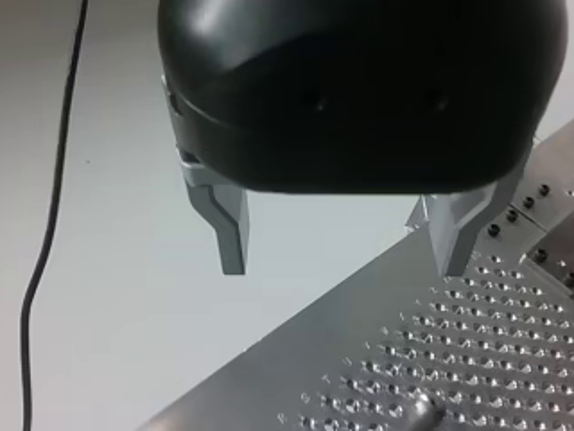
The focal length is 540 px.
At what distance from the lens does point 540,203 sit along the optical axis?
50.8 cm

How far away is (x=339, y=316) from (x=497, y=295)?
13.4 centimetres

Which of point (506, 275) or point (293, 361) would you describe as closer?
point (293, 361)

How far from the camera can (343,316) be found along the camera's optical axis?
38.9cm

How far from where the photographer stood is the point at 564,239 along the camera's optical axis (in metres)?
0.471

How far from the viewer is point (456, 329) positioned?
39.6cm

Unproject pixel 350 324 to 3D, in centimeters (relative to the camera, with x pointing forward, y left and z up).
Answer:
(38.6, -4.6, -7.8)

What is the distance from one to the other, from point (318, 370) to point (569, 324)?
0.682 feet

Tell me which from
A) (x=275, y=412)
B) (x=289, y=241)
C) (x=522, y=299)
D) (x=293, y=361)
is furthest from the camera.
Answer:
(x=289, y=241)

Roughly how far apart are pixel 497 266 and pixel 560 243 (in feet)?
0.227

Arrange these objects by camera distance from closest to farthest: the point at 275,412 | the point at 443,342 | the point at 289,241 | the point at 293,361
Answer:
the point at 275,412, the point at 293,361, the point at 443,342, the point at 289,241

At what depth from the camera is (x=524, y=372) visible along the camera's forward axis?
38.0cm

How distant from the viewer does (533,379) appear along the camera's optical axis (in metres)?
0.378

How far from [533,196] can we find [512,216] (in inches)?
1.85

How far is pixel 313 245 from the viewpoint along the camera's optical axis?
591 millimetres

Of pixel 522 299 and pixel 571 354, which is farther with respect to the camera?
pixel 522 299

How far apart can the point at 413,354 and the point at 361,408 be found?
60 mm

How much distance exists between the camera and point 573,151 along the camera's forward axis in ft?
1.880

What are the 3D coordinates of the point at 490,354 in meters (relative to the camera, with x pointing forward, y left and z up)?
(0.386, -0.146, -0.100)

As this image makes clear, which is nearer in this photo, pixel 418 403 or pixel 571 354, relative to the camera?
pixel 418 403

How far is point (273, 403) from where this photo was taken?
0.338m

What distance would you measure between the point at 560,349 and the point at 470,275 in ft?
0.274

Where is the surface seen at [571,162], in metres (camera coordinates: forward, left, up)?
(0.559, -0.294, 0.055)
